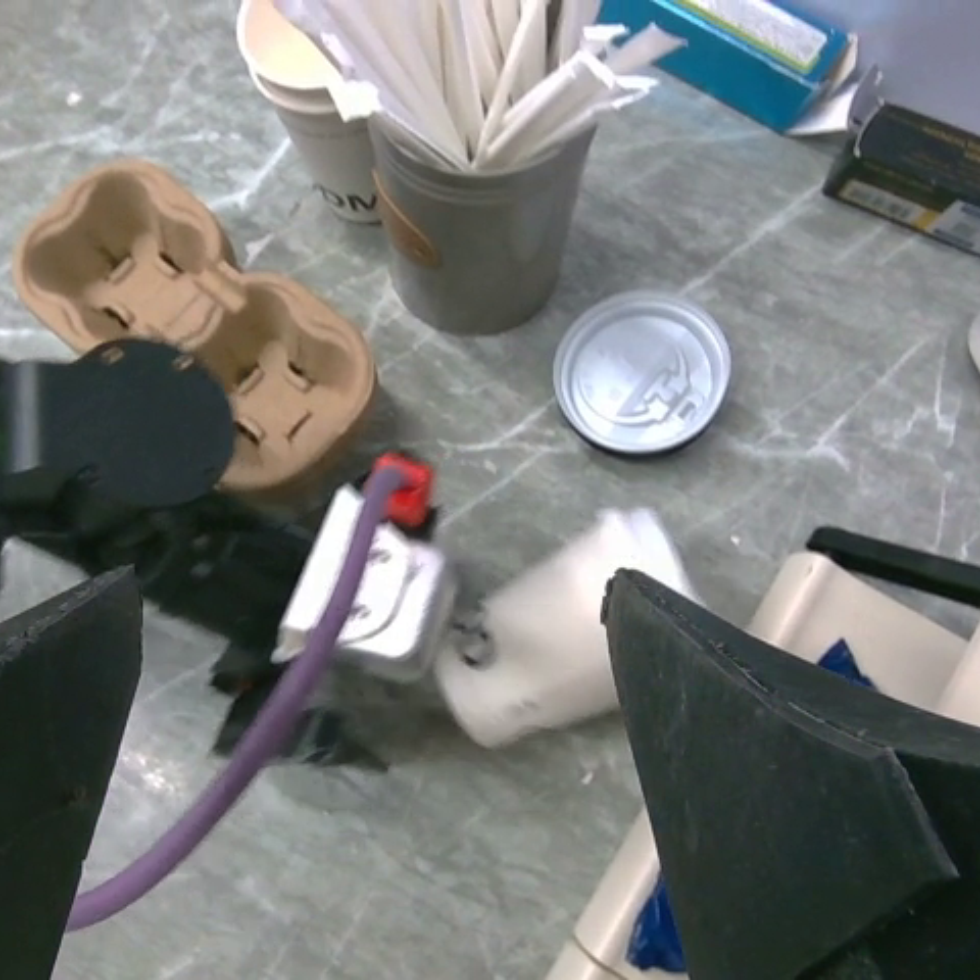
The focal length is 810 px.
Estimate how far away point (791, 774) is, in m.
0.079
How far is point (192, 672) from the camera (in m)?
0.442
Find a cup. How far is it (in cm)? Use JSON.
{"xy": [480, 239], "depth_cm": 38.4}
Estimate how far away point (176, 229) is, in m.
0.446
